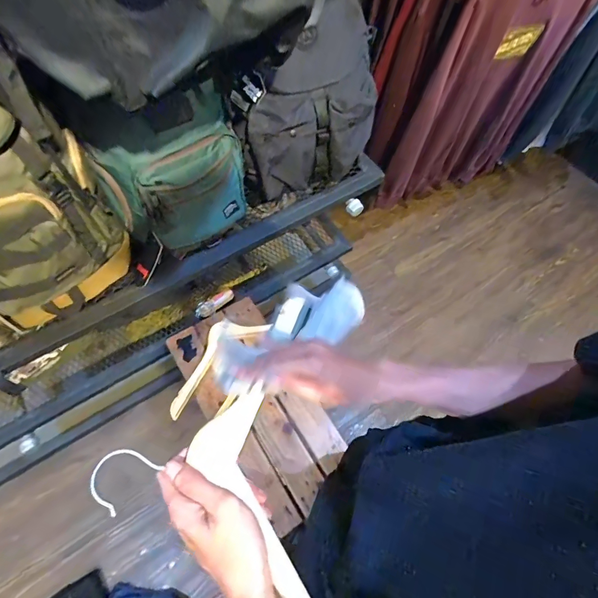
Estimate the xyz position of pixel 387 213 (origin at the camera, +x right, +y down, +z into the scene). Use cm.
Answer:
(43.4, -41.7, 173.4)

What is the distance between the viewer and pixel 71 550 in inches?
46.53

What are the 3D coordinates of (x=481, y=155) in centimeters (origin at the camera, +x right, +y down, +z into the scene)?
(82.7, -65.1, 161.3)

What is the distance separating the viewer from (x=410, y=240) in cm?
170.3

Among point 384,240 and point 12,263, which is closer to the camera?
point 12,263

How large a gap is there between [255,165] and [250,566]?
725 millimetres

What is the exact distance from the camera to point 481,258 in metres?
1.80

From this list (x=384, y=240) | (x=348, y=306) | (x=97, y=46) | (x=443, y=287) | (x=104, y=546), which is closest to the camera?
(x=97, y=46)

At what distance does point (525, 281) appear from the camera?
158.8 centimetres

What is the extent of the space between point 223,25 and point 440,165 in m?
1.56

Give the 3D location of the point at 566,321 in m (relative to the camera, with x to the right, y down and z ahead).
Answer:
(1.163, 0.100, 1.543)

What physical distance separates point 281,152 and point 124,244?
0.41m

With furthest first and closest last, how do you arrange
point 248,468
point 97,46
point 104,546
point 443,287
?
point 443,287 > point 104,546 > point 248,468 > point 97,46

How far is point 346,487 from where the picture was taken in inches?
19.03

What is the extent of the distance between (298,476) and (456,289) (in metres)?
1.14

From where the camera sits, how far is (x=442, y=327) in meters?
1.69

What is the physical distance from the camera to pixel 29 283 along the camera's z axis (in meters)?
0.63

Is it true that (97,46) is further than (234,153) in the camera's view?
No

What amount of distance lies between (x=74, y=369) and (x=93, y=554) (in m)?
0.62

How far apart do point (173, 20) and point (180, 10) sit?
0.039 ft

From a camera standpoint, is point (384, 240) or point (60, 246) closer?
point (60, 246)

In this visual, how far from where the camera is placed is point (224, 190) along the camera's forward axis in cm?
75.8

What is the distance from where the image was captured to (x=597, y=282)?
5.253 feet
